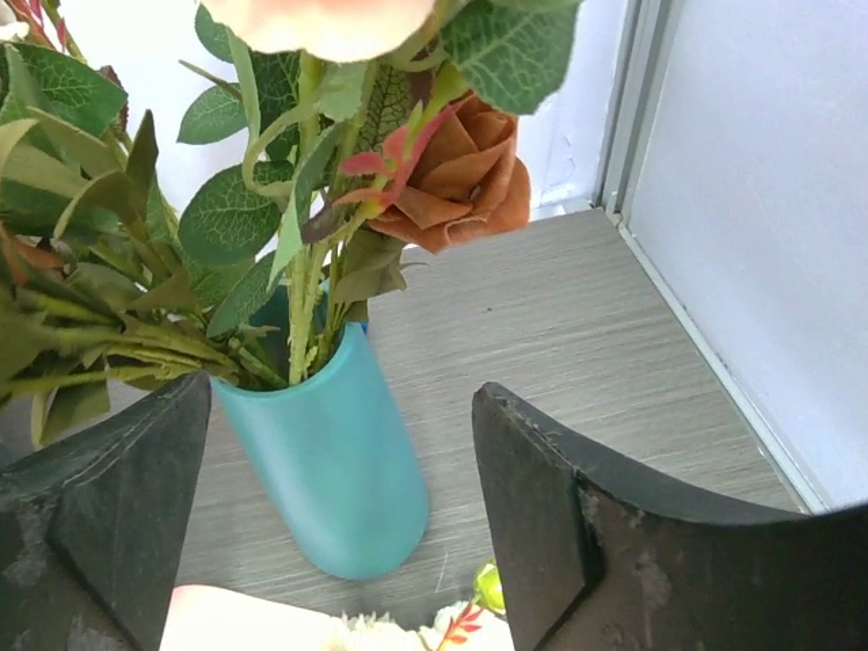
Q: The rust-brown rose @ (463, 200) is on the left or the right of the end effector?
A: right
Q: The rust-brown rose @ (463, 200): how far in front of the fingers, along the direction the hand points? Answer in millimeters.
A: 46
